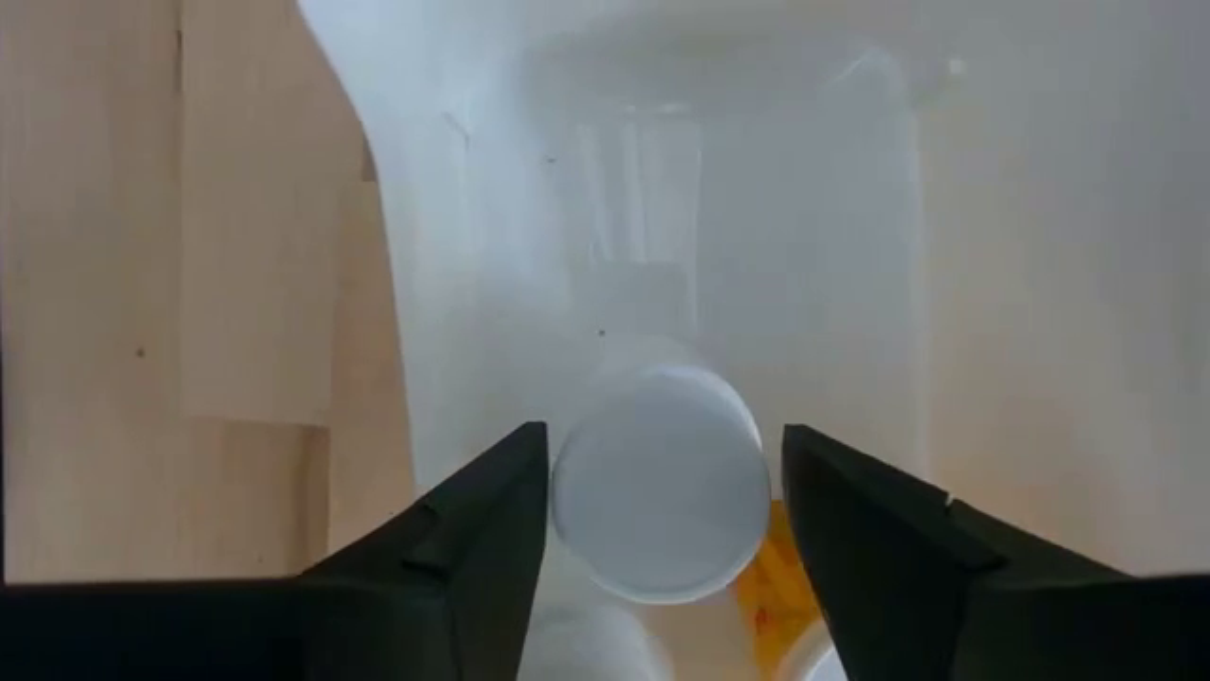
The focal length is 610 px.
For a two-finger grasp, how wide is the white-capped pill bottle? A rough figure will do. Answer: About 33mm.
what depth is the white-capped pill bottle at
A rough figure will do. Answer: The camera is 92mm from the white-capped pill bottle.
